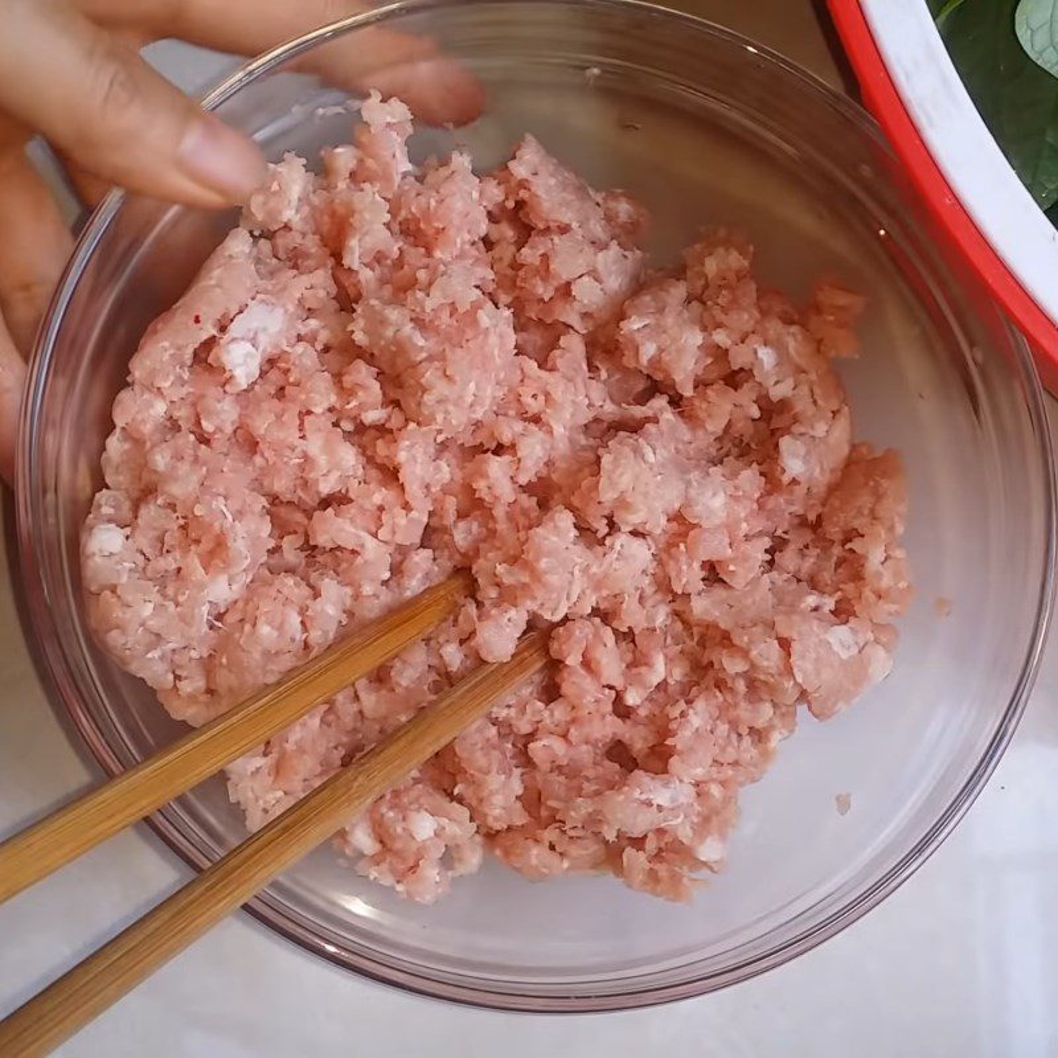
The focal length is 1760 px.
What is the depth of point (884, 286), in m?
0.29
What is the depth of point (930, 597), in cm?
30.0
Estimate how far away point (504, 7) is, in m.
0.29
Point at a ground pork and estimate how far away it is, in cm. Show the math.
Pixel: (519, 480)
Endpoints: (142, 348), (882, 672)
Size in pixels = √((882 − 142)² + (672 − 348)²) = 808 px
Physical size ≈ 12.8 cm
Depth = focal length × physical size / size in pixels = 1760 × 12.8 / 808 = 27.9 cm
